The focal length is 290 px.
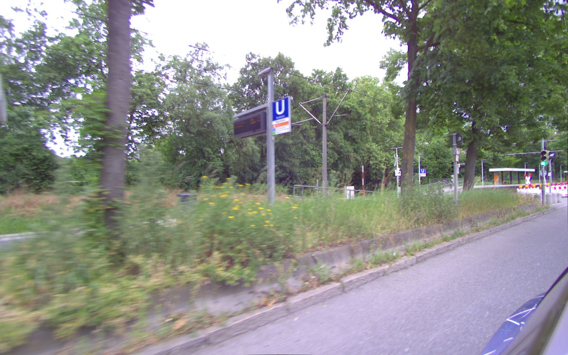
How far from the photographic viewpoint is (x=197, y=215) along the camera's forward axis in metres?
16.8

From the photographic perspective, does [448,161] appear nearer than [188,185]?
No

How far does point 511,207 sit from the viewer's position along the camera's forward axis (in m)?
10.9

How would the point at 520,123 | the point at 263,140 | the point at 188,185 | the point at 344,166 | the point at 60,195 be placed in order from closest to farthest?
the point at 60,195, the point at 520,123, the point at 188,185, the point at 263,140, the point at 344,166

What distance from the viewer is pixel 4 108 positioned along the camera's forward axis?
545 cm

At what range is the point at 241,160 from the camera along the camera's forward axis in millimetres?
23408

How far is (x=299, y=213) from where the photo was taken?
5.62 metres

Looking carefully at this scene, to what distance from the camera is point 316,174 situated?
2959 cm

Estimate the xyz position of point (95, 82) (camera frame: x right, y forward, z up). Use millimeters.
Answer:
(-2211, 3523, 1064)

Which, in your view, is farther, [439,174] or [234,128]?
[439,174]

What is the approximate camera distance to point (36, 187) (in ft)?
49.4

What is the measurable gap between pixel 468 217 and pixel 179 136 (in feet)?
57.4

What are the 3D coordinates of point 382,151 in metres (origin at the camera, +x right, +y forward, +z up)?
(15.14, 43.25, 3.23)

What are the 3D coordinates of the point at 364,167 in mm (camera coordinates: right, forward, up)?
(14972, 52276, 1060)

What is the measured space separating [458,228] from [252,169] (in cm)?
2284

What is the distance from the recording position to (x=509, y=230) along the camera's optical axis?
27.4 feet

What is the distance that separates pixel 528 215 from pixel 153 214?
41.9 ft

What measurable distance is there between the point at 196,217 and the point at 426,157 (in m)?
40.8

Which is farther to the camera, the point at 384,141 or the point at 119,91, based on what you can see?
the point at 384,141

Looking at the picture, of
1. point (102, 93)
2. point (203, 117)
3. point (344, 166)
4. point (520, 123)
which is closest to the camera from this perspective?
point (102, 93)

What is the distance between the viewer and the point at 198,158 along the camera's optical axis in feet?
75.1

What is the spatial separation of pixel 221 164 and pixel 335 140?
12.5m

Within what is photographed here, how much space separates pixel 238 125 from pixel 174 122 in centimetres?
1394
